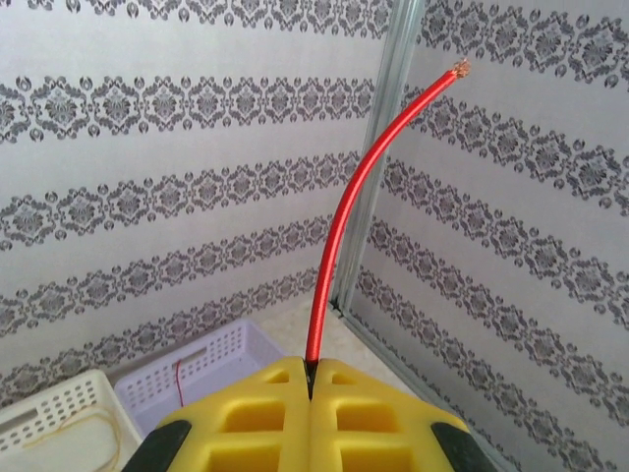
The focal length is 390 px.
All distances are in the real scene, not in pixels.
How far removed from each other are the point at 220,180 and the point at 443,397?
612 millimetres

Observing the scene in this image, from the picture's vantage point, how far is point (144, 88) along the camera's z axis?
48.1 centimetres

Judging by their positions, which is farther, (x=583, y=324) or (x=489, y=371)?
(x=489, y=371)

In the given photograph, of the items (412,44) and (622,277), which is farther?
(412,44)

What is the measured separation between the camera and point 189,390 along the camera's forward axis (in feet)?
2.219

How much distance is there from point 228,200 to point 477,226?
16.30 inches

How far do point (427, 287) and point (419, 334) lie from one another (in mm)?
113

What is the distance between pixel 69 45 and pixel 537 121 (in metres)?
0.586

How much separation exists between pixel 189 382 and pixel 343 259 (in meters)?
0.420

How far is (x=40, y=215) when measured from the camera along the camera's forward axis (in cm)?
48.1

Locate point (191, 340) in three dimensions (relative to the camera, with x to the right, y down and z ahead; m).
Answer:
(-0.227, 0.197, 0.749)

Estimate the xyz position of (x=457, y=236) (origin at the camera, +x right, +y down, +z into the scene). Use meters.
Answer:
(0.261, -0.005, 0.673)

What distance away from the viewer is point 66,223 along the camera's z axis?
0.504 metres

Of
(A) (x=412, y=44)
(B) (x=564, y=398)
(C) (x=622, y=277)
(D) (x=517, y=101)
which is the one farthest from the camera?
(A) (x=412, y=44)

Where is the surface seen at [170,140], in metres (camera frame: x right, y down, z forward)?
(-0.190, -0.137, 0.532)

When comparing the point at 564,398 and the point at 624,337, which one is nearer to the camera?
the point at 624,337

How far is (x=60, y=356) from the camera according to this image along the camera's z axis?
1.952ft

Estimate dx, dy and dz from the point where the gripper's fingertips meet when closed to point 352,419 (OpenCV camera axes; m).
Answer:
(0.008, 0.000, -0.021)

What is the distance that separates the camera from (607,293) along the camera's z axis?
507 mm

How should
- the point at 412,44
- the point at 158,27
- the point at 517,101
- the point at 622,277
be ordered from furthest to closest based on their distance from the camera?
the point at 412,44 → the point at 517,101 → the point at 622,277 → the point at 158,27

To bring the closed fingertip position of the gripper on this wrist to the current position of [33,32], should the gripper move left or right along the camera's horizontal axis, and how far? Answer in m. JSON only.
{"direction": "left", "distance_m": 0.282}

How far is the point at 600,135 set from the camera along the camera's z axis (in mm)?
472

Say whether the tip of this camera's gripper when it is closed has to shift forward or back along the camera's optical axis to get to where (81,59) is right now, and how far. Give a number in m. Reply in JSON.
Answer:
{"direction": "forward", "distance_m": 0.333}

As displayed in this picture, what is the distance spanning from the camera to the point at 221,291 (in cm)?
73.6

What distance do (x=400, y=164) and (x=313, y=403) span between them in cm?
70.9

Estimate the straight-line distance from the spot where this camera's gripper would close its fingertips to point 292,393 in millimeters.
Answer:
21

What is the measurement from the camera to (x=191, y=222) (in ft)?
2.033
